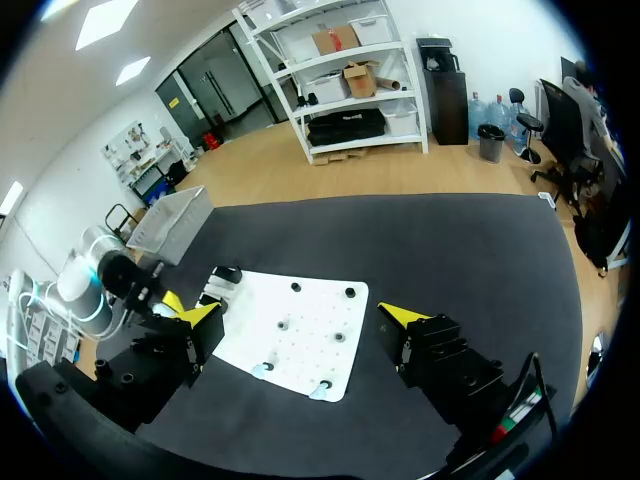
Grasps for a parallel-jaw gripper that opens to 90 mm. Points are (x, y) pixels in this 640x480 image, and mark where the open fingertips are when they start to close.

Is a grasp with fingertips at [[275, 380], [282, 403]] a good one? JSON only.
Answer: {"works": false, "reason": "misses"}

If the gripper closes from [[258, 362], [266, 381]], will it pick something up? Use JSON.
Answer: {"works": true}

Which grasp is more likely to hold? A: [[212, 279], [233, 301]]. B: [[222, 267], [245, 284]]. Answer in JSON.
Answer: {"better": "B", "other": "slips"}

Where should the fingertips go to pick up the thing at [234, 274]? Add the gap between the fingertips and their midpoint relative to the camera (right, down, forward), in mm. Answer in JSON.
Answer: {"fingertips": [[227, 291], [237, 264]], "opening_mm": 57, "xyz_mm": [-133, 79, 357]}

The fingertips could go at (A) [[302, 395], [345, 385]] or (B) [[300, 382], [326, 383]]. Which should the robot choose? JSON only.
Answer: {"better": "A", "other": "finger_hits_object"}

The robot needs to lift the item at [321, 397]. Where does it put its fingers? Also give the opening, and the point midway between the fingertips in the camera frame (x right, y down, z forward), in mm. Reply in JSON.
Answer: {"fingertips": [[311, 383], [337, 396]], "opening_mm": 35, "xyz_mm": [20, 178, 192]}

